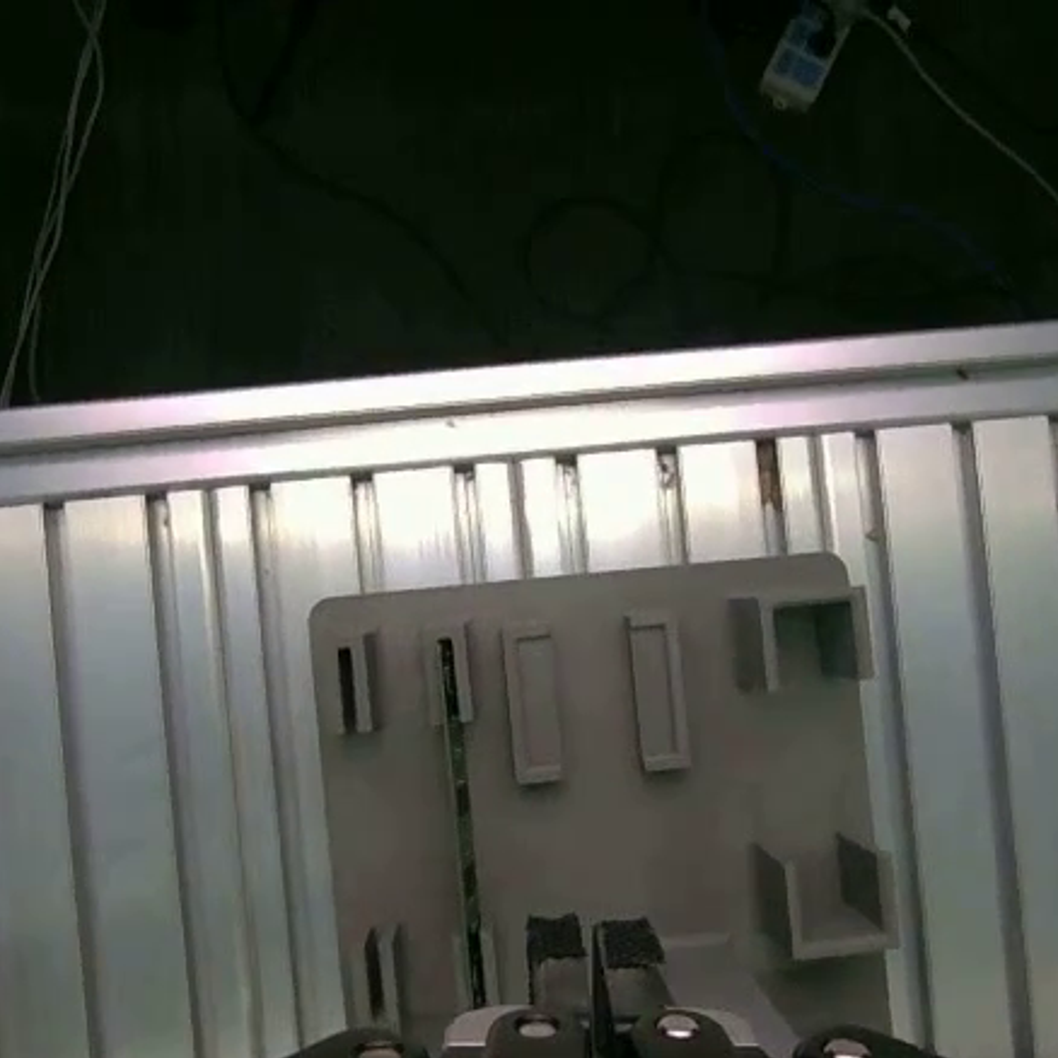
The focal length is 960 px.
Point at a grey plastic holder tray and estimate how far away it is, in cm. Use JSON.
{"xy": [663, 730], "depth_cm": 35.6}
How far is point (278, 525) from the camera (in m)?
0.37
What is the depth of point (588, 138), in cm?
121.1
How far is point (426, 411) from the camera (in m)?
0.37
